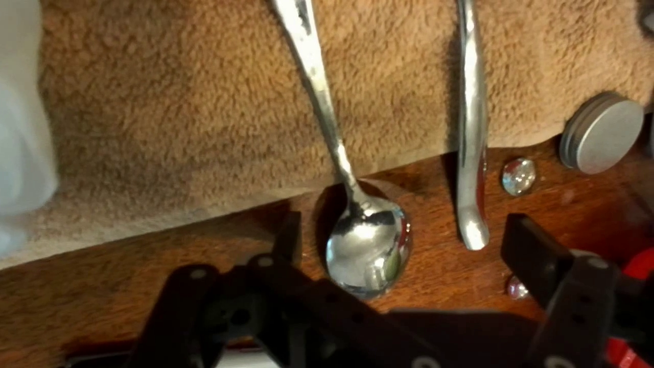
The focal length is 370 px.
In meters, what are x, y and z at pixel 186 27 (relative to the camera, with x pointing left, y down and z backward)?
(0.045, -0.050, -0.118)

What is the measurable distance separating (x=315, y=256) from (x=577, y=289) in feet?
0.344

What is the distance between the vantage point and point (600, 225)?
0.240 m

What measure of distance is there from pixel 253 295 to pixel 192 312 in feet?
0.075

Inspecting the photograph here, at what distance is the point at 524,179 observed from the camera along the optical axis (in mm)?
197

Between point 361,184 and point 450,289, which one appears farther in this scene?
point 450,289

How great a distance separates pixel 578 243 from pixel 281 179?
0.202 meters

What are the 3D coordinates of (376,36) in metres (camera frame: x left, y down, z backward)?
(-0.017, -0.056, -0.140)

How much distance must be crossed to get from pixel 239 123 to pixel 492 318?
3.97 inches

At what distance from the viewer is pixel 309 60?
13.3 centimetres

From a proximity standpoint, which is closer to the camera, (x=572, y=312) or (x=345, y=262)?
(x=572, y=312)

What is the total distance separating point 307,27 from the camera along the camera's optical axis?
128 mm

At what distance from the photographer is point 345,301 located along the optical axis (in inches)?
3.54

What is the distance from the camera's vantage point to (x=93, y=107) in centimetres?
11.9

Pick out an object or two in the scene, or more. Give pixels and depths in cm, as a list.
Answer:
- silver lid [603,134]: 19.1 cm
- shiny metal spoon [365,250]: 17.3 cm

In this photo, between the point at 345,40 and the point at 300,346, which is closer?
the point at 300,346

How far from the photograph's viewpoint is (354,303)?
9.0cm

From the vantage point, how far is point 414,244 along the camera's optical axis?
19.3 centimetres
